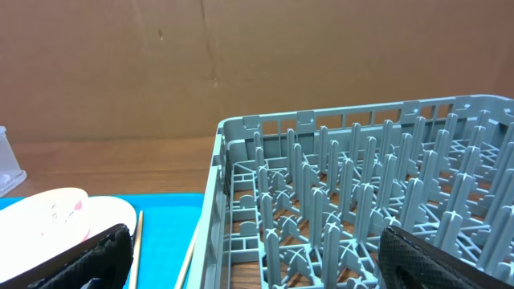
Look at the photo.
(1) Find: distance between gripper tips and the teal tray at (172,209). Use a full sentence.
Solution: Measured from the fingertips, the teal tray at (172,209) is 336 millimeters away.
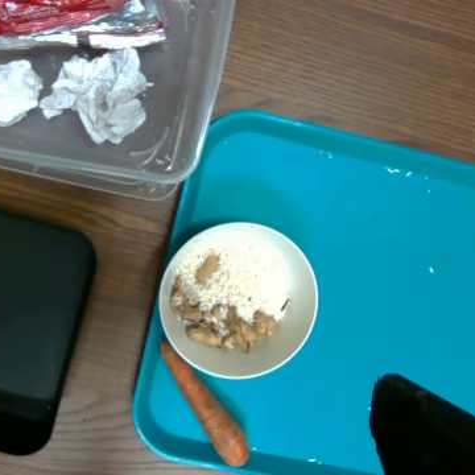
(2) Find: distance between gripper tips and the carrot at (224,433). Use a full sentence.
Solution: Measured from the fingertips, the carrot at (224,433) is 289 millimeters away.
